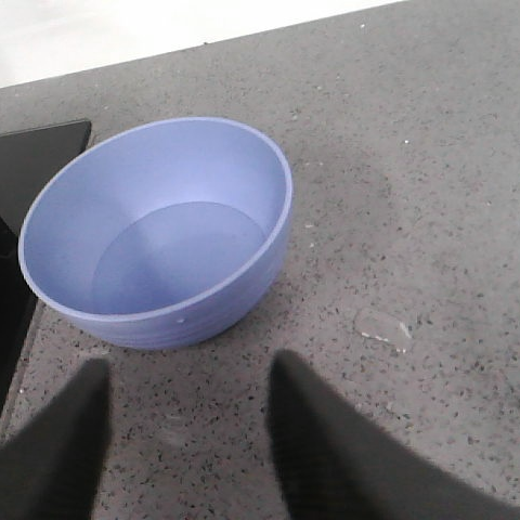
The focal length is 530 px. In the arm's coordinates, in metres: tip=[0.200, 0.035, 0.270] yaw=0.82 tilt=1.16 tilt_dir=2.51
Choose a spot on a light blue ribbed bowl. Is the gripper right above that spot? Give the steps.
Light blue ribbed bowl: pixel (153, 241)
Spot straight below the gripper: below the image
Offset right in the image ≈ -0.059 m
Offset up in the image ≈ 0.187 m
Image right, in the arm's axes = (cos(yaw), sin(yaw)) = (cos(0.82), sin(0.82)) = (0.682, 0.731)
Image up, in the arm's axes = (-sin(yaw), cos(yaw)) = (-0.731, 0.682)
Move = offset right × image right + offset up × image up = -0.059 × (0.682, 0.731) + 0.187 × (-0.731, 0.682) = (-0.177, 0.084) m
New position = tip + move = (0.200, 0.035) + (-0.177, 0.084) = (0.023, 0.119) m
Length of the move = √((-0.177)² + 0.084²) = 0.196 m
Lined up (within 0.02 m)? 0.196 ≥ 0.02, so no
